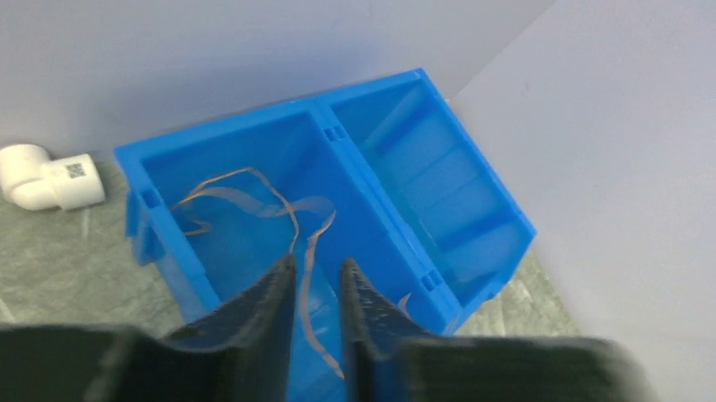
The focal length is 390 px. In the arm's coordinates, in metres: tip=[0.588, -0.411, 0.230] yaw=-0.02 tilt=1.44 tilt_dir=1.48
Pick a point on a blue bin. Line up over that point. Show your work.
Blue bin: at (336, 145)
Where the gripper would land: (208, 356)
Offset right in the picture ≈ 0.048 m
Offset up in the picture ≈ 0.139 m
Picture right, in the arm's axes = (cos(yaw), sin(yaw)) = (cos(-0.02), sin(-0.02)) = (1.000, -0.020)
Picture up, in the arm's axes = (-sin(yaw), cos(yaw)) = (0.020, 1.000)
Move = offset right × picture right + offset up × picture up = 0.048 × (1.000, -0.020) + 0.139 × (0.020, 1.000) = (0.051, 0.138) m
Target = tip + move = (0.588, -0.411) + (0.051, 0.138) = (0.639, -0.273) m
Length of the move = √(0.051² + 0.138²) = 0.147 m
Already lined up (within 0.02 m)? 0.147 ≥ 0.02, so no
